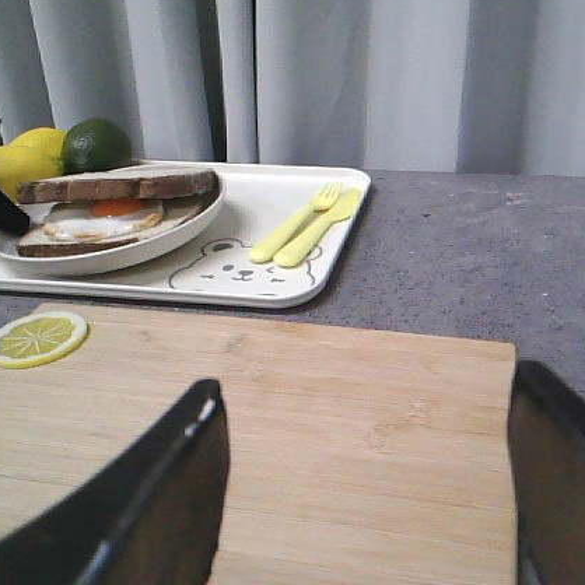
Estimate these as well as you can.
Q: Relative to where the hand is now, is the tray @ (210, 270) left or right?
A: The tray @ (210, 270)? left.
Q: How far forward, along the gripper's axis, is the tray @ (210, 270) from the tips of the jaws (inches)?
A: Something like 15.9 inches.
